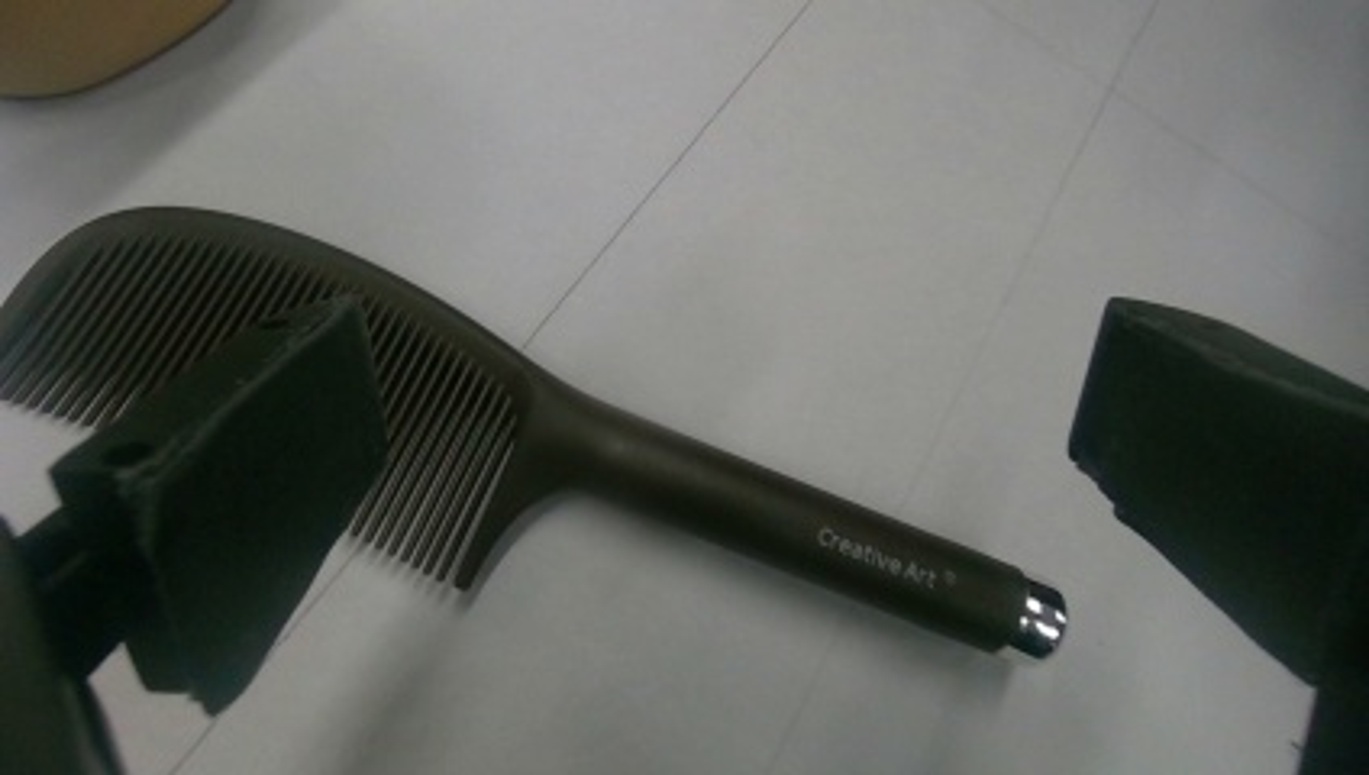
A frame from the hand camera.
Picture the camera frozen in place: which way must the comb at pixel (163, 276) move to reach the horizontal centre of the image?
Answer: right
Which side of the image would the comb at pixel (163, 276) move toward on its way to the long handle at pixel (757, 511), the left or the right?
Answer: right
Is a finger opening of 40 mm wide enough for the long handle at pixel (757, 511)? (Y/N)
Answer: Y
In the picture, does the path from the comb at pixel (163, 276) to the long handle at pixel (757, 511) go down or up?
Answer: down
